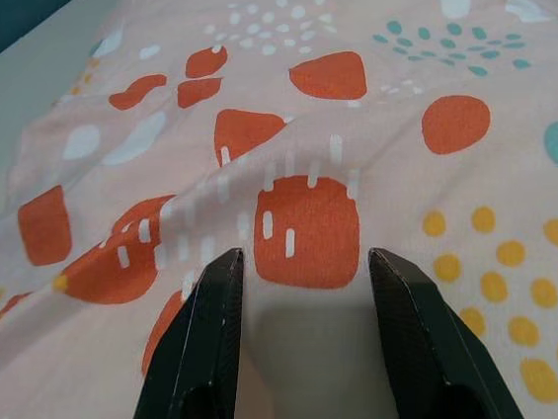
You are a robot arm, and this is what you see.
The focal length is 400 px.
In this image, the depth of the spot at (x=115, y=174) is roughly six inches.
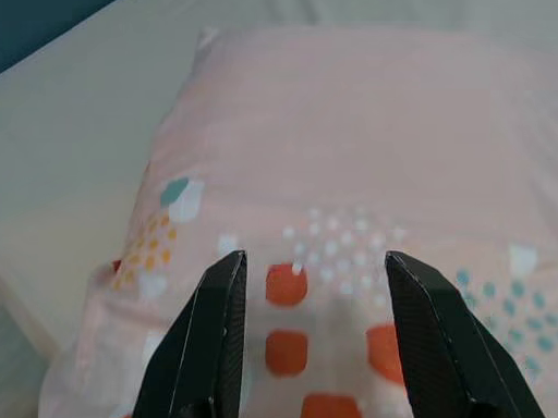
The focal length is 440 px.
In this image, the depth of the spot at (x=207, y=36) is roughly seventeen inches.
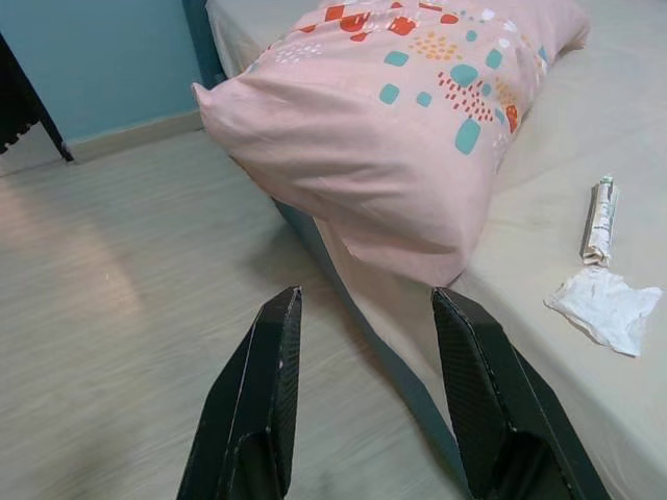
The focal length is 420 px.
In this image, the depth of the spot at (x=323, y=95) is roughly seventeen inches.
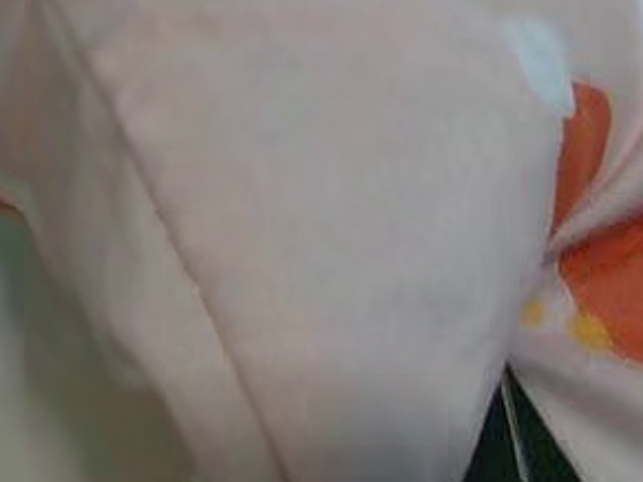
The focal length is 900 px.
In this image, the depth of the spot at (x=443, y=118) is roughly three inches.
